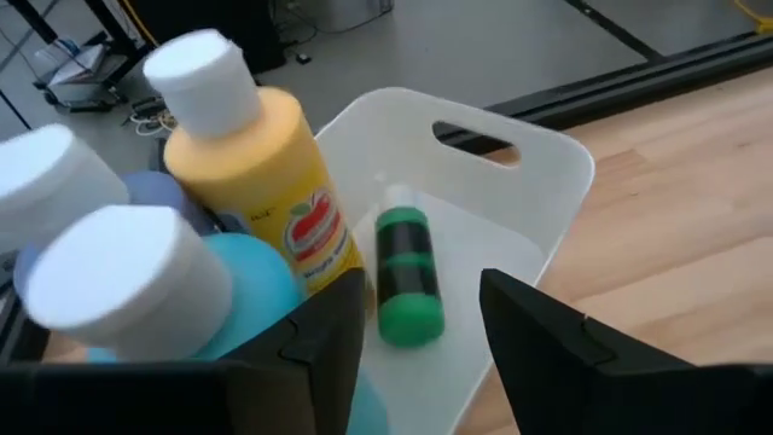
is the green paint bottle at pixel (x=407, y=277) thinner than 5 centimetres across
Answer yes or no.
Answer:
Yes.
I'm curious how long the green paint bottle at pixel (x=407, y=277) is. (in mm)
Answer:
close to 85 millimetres
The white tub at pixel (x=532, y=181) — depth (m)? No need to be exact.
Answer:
Its depth is about 0.22 metres.
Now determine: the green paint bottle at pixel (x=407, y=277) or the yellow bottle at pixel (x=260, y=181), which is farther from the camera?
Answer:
Farther: the green paint bottle
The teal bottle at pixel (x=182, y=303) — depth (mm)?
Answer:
The camera is 70 millimetres from the teal bottle at pixel (x=182, y=303).
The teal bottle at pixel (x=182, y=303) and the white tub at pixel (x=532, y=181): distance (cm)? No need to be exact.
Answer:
About 20 centimetres, straight-line.
